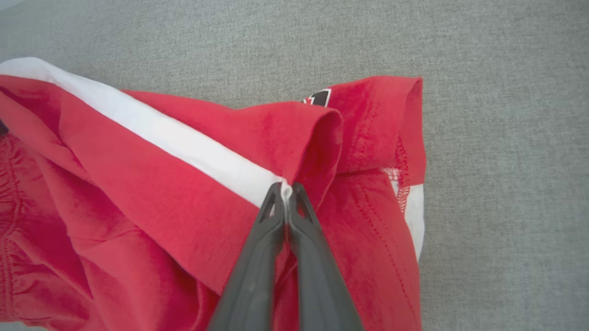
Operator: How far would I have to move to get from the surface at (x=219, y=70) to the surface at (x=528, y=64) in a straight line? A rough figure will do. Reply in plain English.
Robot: roughly 193 mm
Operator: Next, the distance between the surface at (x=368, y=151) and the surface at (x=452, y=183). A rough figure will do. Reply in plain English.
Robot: Looks like 54 mm.
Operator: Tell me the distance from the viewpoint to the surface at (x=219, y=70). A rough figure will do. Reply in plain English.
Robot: Maybe 162 mm.
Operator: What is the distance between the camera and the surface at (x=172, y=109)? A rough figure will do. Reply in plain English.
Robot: 135 mm, roughly.
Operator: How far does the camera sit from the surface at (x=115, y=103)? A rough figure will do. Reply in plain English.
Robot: Approximately 137 mm.
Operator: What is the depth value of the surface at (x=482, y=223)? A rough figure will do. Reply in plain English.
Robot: I'd say 114 mm.
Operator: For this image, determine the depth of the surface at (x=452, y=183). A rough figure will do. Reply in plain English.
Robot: Somewhere near 120 mm.
